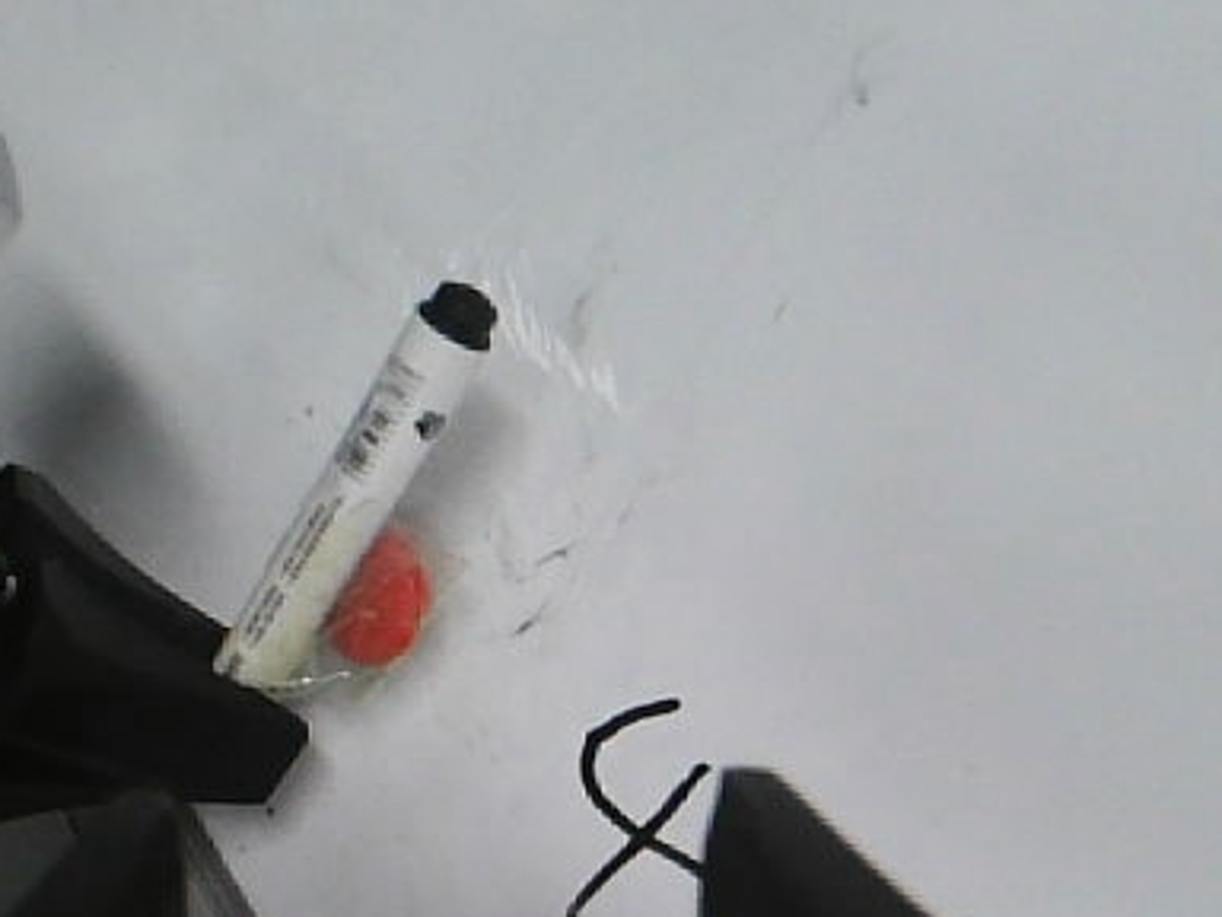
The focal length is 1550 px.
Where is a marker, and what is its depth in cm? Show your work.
Location: (434, 358)
Edge pixels: (246, 683), (475, 290)
Apparent size = sqrt((475 - 246)**2 + (683 - 290)**2) = 455 px
Real size ~ 9.0 cm
Distance = focal length * real size / apparent size = 1550 * 9.0 / 455 = 30.7 cm
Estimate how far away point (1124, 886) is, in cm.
25.4
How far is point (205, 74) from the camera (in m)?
0.41
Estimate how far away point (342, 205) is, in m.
0.37
